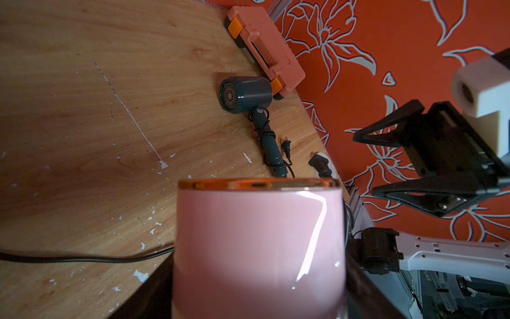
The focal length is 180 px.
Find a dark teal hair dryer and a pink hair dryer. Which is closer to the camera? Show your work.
Dark teal hair dryer: at (245, 92), depth ≈ 37.5 cm
Pink hair dryer: at (245, 225), depth ≈ 5.8 cm
Comparison: 5.8 < 37.5
Closer to the camera: pink hair dryer
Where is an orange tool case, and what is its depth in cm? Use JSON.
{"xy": [250, 25], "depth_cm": 50.7}
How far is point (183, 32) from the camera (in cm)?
40.5
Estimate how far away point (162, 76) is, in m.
0.333
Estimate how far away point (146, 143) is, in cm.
27.5
